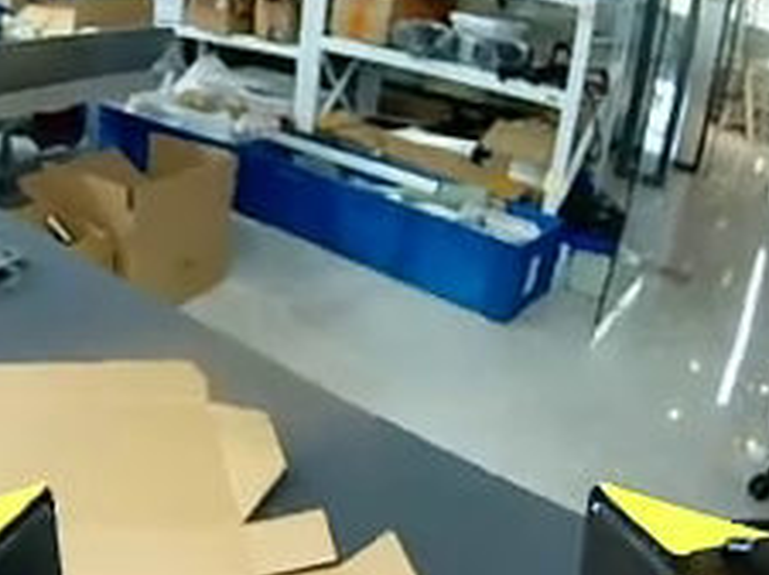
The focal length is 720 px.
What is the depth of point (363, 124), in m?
2.981
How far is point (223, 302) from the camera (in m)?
2.238
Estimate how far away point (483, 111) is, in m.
2.953
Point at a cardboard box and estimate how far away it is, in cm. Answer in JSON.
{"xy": [165, 213], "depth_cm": 202.8}
